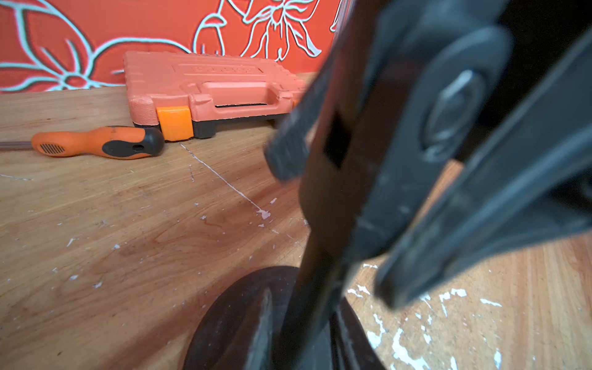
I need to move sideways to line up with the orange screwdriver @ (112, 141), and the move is 19.5 centimetres left.
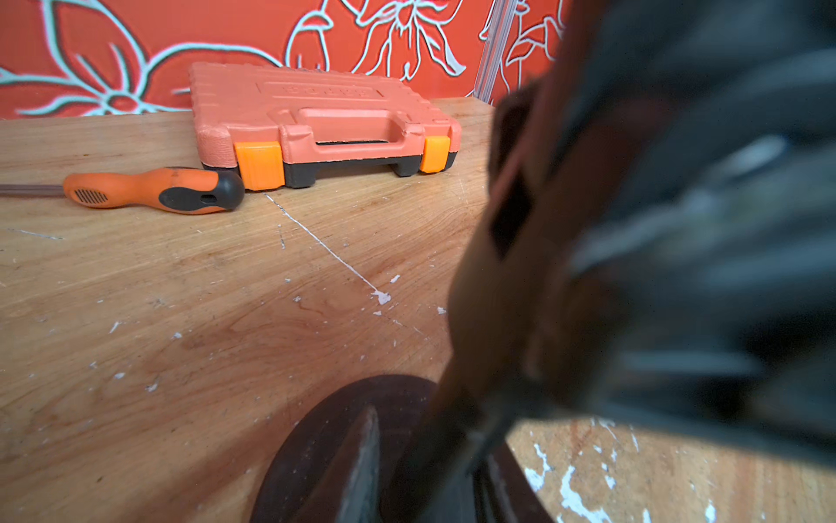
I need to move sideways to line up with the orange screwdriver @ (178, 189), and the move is 18.2 centimetres left.
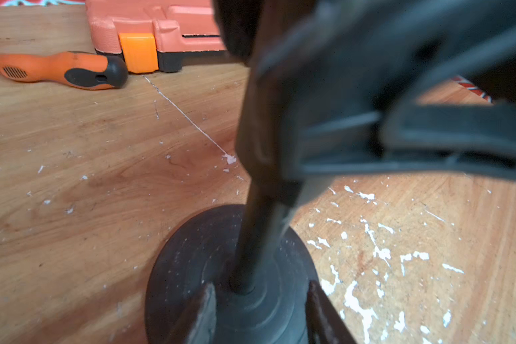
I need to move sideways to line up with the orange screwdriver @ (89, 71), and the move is 17.0 centimetres left.
